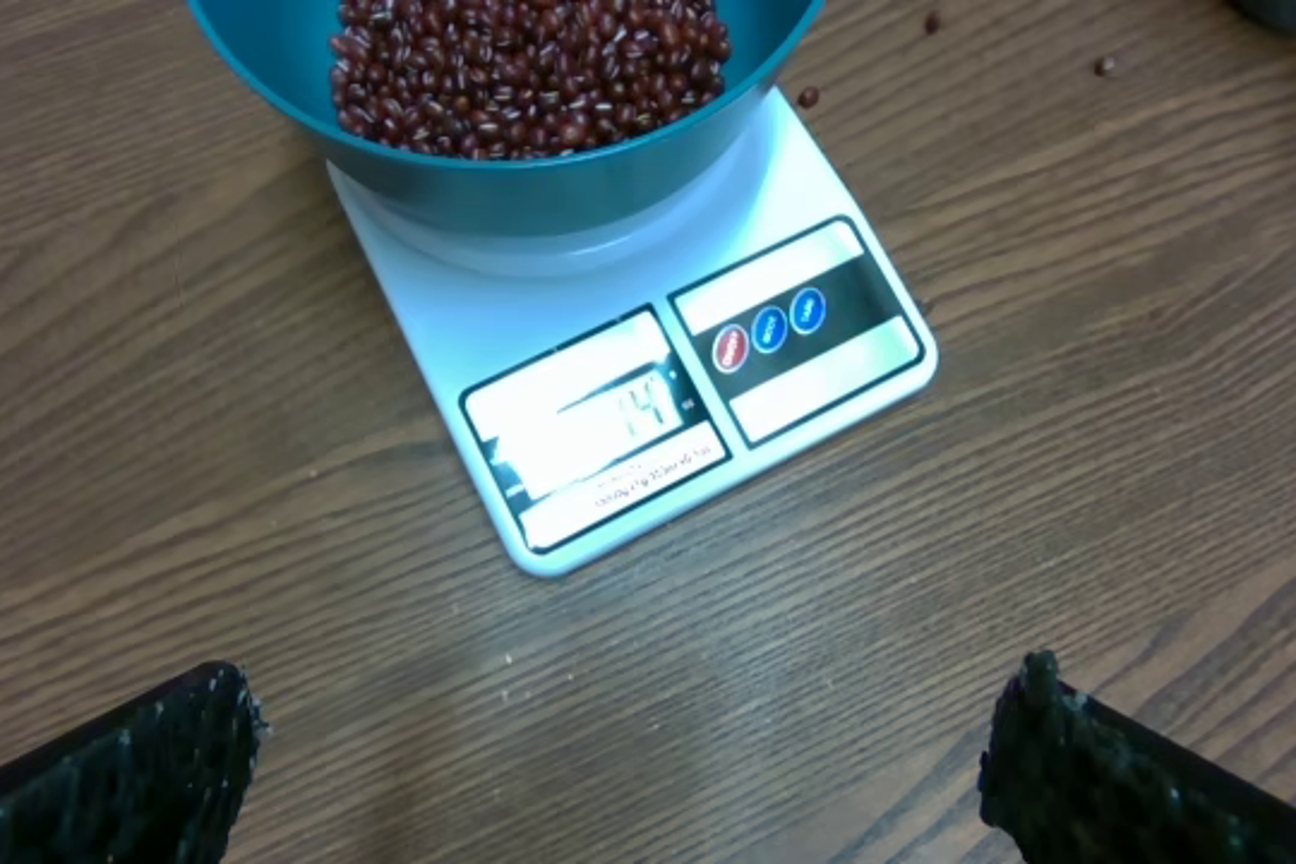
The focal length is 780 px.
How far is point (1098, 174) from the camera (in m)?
0.290
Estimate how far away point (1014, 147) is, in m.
0.293
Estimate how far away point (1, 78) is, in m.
0.298
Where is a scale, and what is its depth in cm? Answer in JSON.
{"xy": [651, 349], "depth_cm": 24.6}
